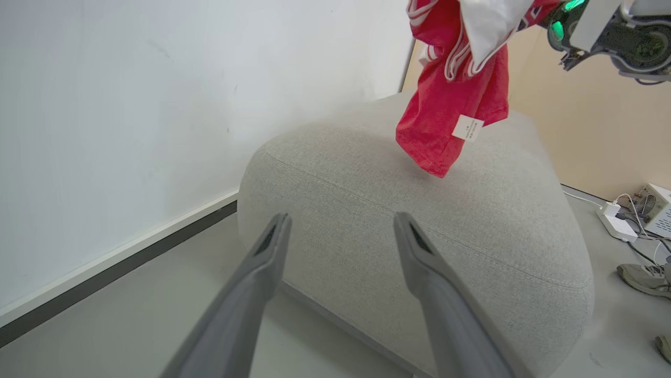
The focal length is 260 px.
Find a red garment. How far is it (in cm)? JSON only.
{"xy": [469, 96], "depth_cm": 28.8}
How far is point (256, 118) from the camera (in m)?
0.70
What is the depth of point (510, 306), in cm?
29.6
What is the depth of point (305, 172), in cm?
39.3
